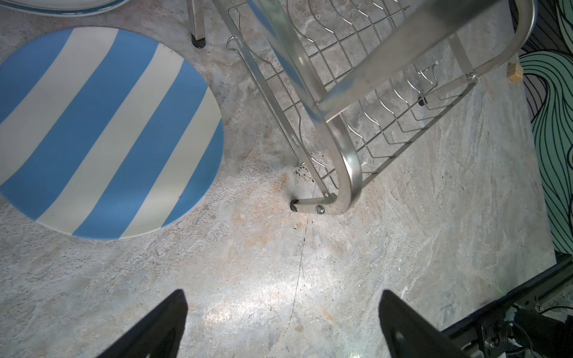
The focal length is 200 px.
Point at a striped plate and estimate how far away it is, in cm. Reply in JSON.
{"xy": [112, 123], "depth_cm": 20.9}
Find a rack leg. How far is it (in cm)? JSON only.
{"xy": [200, 35], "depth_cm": 23.2}
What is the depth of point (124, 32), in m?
0.214
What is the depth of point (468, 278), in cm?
37.7
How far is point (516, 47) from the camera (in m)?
0.249
